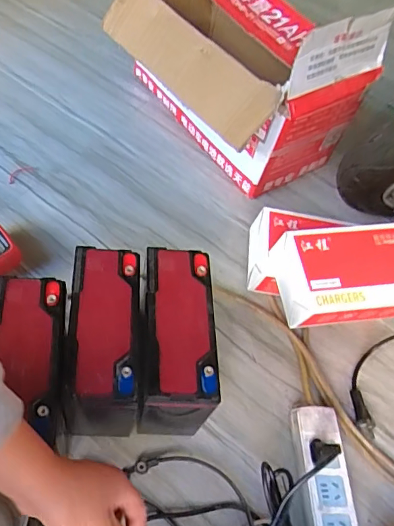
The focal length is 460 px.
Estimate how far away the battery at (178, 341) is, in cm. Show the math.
Endpoints: (187, 250), (177, 435)
Actual span ≈ 22.4 cm
Span in the image = √((187 - 177)² + (435 - 250)²) = 185 px
Distance = focal length × actual span / span in the image = 460 × 22.4 / 185 = 55.7 cm
